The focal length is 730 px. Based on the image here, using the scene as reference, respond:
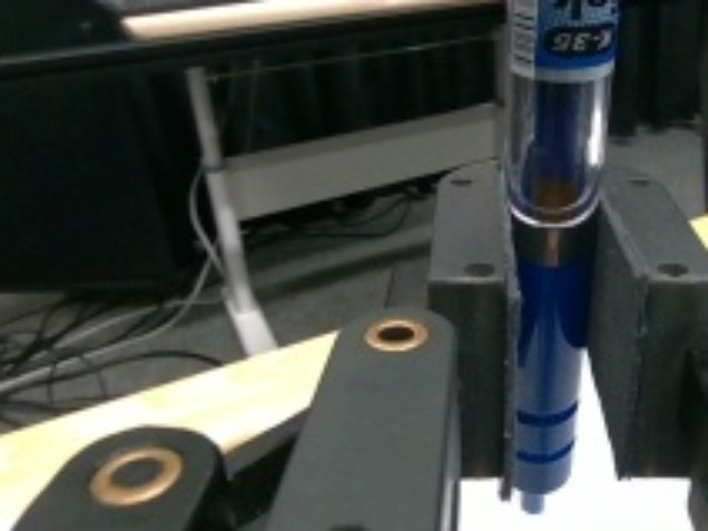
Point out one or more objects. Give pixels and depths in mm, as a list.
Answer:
- slim blue plastic ballpoint pen (556,175): 76 mm

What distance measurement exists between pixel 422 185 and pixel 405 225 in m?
0.22

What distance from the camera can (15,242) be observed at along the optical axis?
6.116ft

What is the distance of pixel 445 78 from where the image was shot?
7.158 ft

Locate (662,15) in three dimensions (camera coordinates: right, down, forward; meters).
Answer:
(1.059, -0.869, 2.346)

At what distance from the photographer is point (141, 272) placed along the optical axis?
1836 mm

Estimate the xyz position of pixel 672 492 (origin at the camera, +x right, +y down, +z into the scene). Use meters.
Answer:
(0.141, 0.101, 0.303)

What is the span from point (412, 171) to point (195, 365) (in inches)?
27.59

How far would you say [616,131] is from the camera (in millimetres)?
2495

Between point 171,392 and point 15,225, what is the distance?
153.5 cm

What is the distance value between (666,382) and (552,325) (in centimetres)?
2.1

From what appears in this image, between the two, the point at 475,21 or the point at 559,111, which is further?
the point at 475,21

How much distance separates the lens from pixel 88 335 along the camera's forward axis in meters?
1.91

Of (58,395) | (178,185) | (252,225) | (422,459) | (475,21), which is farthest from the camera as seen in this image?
(252,225)

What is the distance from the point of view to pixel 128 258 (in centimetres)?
182.5

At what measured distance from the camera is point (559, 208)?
0.08 m

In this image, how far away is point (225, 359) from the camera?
1722 millimetres

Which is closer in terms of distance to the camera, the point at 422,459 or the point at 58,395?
the point at 422,459
